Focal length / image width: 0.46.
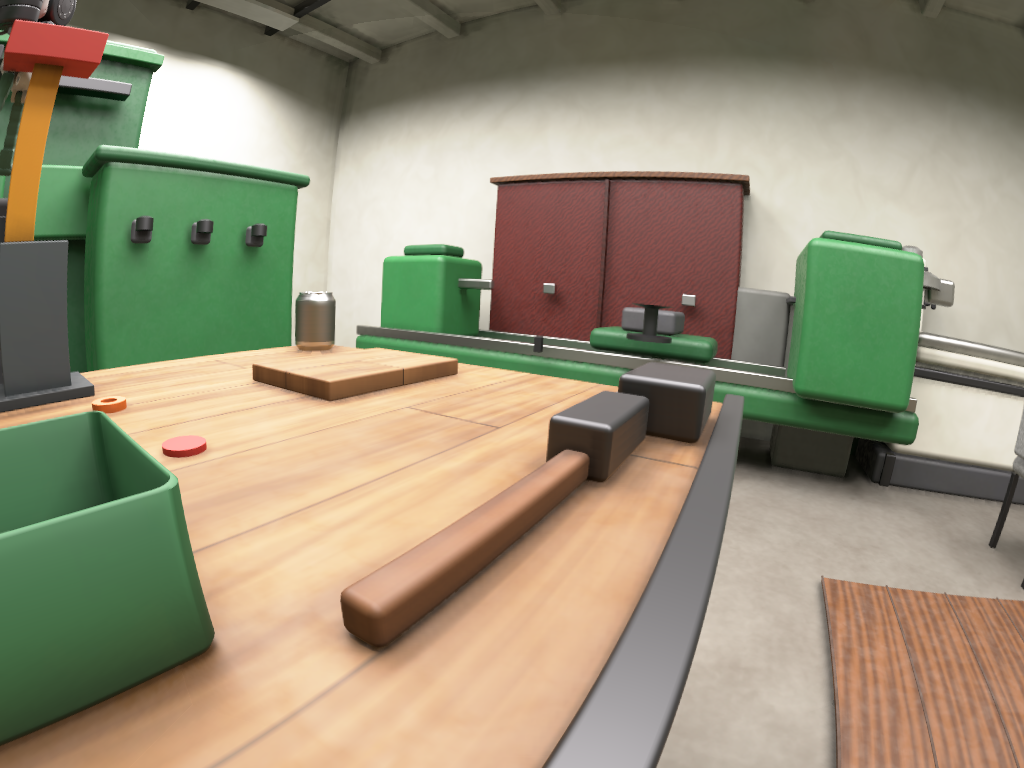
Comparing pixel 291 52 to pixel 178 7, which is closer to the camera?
pixel 178 7

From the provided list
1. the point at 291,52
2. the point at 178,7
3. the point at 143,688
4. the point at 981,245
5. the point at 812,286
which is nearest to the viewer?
the point at 143,688

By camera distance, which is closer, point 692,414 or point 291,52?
point 692,414

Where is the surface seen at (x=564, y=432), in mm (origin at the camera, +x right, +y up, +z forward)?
(38, -35, 341)

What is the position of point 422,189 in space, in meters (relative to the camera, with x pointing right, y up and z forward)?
(-0.960, 2.087, 4.735)

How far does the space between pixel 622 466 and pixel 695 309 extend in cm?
318.6

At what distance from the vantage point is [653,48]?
132.18 inches

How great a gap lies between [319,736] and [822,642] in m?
1.66

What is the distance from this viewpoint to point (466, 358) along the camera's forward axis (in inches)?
132.08

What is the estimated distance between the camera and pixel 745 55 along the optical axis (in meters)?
2.99

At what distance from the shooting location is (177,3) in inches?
111.78

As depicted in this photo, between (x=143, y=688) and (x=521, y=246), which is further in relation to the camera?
(x=521, y=246)

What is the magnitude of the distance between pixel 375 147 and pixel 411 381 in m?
5.38

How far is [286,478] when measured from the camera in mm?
301

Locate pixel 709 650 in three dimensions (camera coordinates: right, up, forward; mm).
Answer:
(598, -808, 1194)

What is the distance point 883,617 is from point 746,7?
452.4 centimetres

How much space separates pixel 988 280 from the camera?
2314 millimetres

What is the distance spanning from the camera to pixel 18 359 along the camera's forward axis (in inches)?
13.76

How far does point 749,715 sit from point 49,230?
316.7cm

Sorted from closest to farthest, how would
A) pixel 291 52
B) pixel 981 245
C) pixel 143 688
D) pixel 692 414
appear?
1. pixel 143 688
2. pixel 692 414
3. pixel 981 245
4. pixel 291 52

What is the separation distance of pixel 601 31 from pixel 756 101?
1608 millimetres

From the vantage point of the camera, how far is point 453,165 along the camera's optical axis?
4511 millimetres

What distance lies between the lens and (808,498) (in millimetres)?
2311
